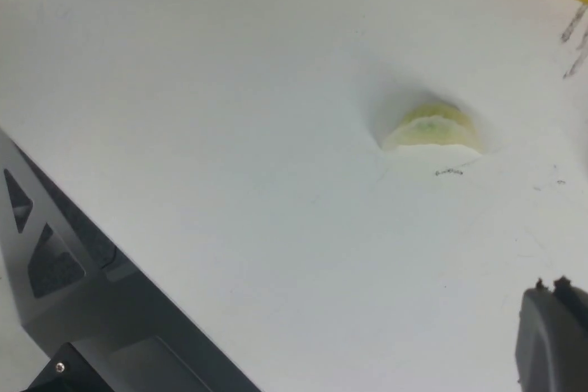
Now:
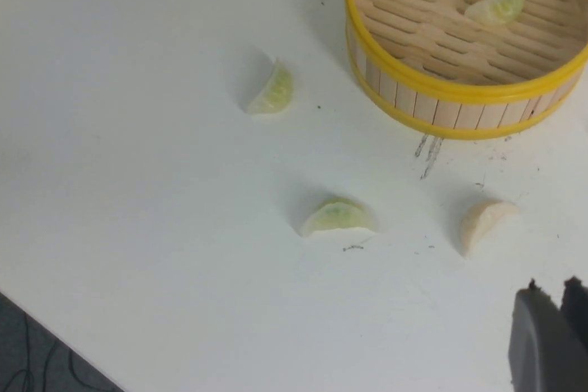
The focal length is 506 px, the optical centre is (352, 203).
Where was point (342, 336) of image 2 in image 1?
[422, 285]
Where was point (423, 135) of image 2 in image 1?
[580, 5]
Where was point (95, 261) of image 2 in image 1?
[143, 155]
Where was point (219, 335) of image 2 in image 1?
[278, 262]
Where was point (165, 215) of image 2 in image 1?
[219, 104]
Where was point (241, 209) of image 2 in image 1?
[309, 104]
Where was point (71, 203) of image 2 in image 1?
[115, 79]
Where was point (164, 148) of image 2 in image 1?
[217, 9]
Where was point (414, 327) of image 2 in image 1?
[518, 288]
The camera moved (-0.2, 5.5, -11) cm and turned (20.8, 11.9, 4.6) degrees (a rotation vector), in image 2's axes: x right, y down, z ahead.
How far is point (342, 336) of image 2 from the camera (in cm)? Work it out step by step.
Same point in image 1: (422, 285)
Lens distortion: small
Without the rotation = (422, 285) rotated by (-20.8, -11.9, -4.6) degrees = (333, 491)
Shift in y = 491 - 336 = 155 px
Pixels from centre = 491 - 203 = 288 px
Depth = (focal length * move down - pixels from centre * move ahead) / shift = (506 * 5.5 - 288 * (-11)) / 155 = (2783 - (-3168)) / 155 = 5951 / 155 = 38.4 cm
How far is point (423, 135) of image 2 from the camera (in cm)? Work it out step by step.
Same point in image 1: (580, 5)
Lens distortion: small
Without the rotation = (580, 5) rotated by (-20.8, -11.9, -4.6) degrees = (444, 193)
Shift in y = 193 - 135 = 58 px
Pixels from centre = 193 - 203 = -10 px
Depth = (focal length * move down - pixels from centre * move ahead) / shift = (506 * 5.5 - (-10) * (-11)) / 58 = (2783 - 110) / 58 = 2673 / 58 = 46.1 cm
